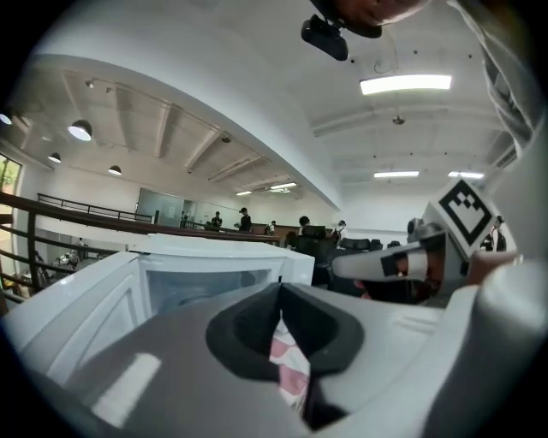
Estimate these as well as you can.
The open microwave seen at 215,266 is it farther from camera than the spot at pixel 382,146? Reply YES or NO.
NO.

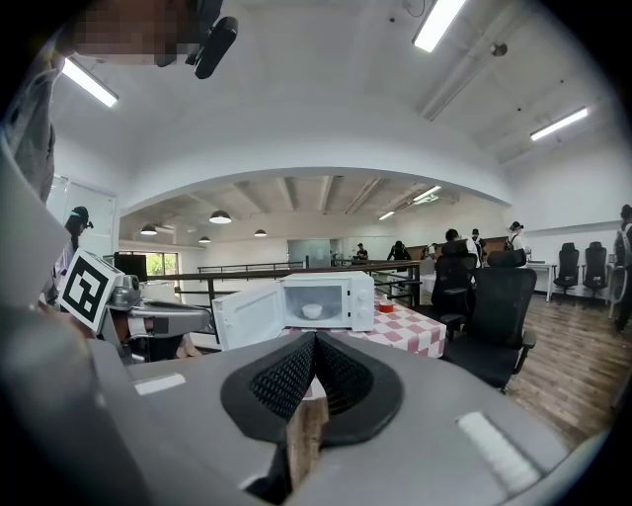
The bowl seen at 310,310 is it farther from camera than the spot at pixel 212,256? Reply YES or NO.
NO.

